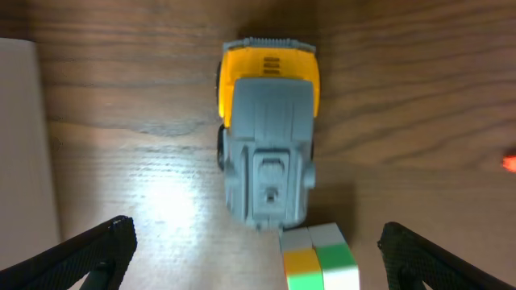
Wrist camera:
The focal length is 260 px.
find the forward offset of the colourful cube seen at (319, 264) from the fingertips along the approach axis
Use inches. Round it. 2 inches
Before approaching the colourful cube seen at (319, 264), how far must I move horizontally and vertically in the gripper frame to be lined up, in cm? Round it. 4 centimetres to the right, 8 centimetres down
